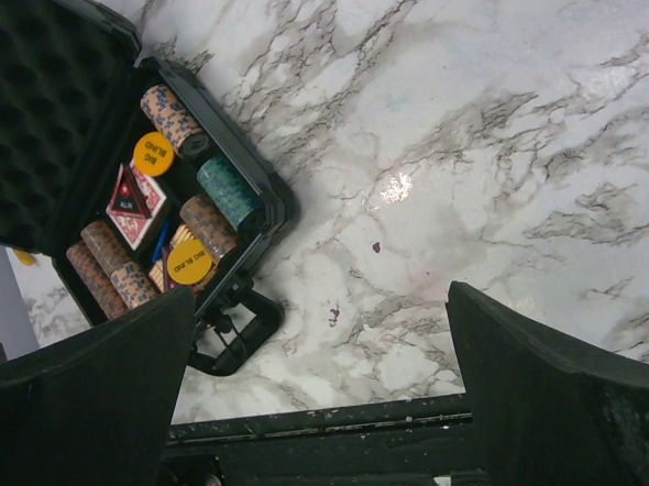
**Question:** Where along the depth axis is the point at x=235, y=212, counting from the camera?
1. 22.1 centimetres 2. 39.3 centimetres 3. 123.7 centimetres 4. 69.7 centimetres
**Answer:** 2

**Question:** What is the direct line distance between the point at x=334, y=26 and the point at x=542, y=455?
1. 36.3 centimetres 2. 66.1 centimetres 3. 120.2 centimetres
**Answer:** 1

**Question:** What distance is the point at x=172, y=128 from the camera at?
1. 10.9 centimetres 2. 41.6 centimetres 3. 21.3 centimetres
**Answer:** 2

